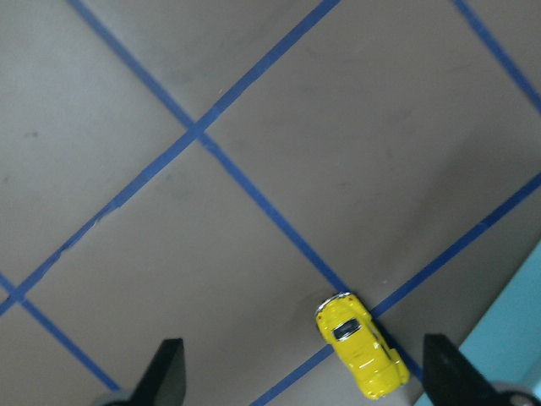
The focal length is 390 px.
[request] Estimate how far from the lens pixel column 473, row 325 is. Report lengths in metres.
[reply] 0.382 metres.
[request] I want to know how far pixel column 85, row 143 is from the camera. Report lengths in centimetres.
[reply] 35.8 centimetres.
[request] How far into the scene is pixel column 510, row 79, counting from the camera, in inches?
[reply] 13.4 inches.
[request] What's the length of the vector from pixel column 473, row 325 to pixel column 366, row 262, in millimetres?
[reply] 124 millimetres.
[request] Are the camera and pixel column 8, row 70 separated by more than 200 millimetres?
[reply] Yep.
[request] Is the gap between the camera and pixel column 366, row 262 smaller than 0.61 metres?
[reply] Yep.
